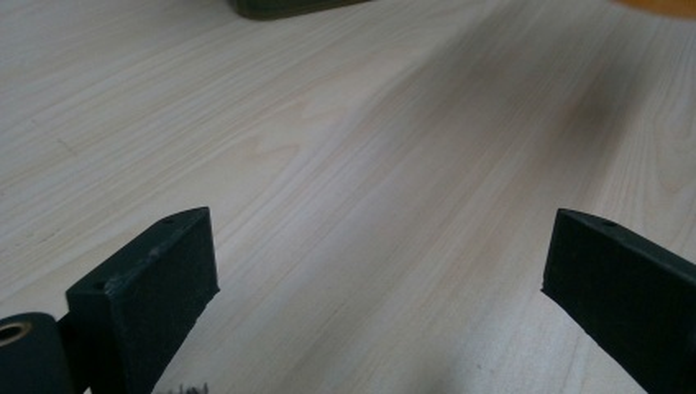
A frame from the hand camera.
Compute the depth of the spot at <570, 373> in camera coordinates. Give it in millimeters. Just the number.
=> 127
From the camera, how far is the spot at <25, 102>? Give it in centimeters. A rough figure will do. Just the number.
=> 21
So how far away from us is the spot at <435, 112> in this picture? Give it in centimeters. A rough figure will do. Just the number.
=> 21
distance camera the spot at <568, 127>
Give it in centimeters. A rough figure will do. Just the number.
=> 21
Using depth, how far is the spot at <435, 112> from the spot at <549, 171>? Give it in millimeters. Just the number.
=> 70
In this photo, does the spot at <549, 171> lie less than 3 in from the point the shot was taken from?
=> no
